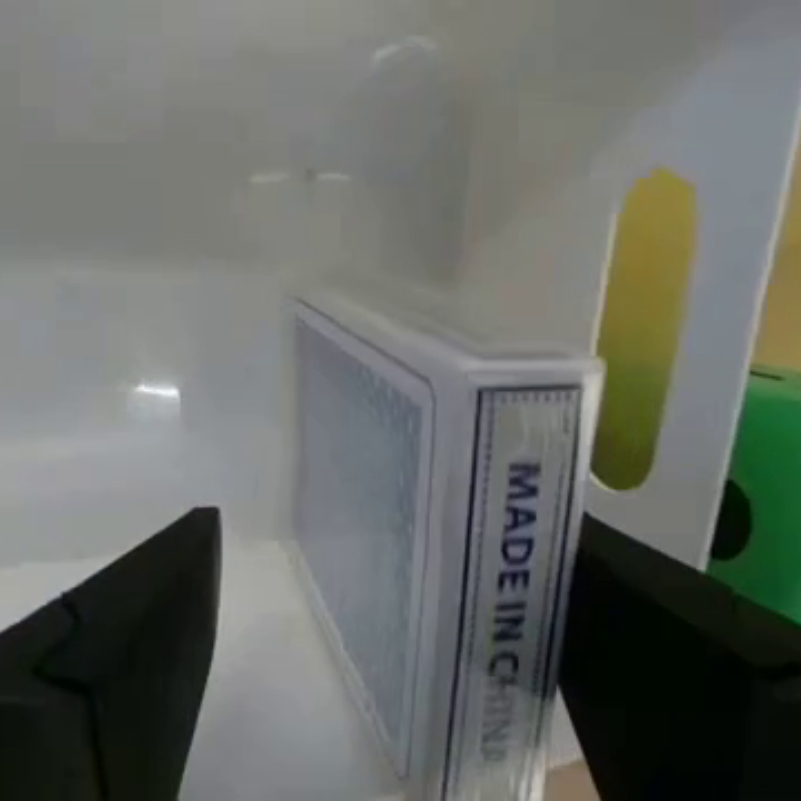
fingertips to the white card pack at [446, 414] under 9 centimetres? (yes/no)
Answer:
Yes.
